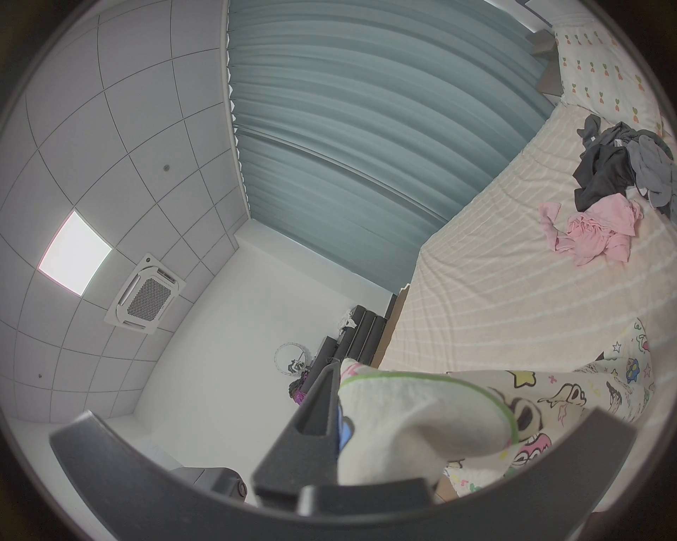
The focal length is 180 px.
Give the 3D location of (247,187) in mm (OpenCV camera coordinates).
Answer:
(-1365, -1258, 2446)

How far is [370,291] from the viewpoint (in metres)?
2.920

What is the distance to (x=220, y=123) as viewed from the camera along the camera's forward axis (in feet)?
4.805

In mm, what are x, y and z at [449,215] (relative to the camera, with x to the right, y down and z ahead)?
(1019, -505, 1474)

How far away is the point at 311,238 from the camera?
2777 mm

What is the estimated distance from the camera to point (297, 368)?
2.529m

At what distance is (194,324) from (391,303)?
329.6 cm

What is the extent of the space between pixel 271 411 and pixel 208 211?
3.022 metres

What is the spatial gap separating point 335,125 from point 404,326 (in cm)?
170.0

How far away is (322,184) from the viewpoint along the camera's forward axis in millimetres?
1847

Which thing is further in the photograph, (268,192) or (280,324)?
(280,324)

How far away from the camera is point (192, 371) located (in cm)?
220.2

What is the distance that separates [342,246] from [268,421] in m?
2.886

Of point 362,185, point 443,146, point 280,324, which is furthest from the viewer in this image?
point 280,324

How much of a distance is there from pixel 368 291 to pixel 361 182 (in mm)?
1754

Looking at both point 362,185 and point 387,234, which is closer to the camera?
point 362,185

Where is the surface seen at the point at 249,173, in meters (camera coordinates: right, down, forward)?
(-1.201, -1.335, 2.158)

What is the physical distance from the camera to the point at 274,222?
2866 mm

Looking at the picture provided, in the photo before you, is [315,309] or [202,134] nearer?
[202,134]

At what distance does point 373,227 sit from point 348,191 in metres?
0.501

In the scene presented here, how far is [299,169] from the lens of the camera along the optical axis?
71.21 inches

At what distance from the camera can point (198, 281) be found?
2.480 m

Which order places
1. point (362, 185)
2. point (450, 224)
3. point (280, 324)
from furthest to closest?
point (280, 324) > point (362, 185) > point (450, 224)
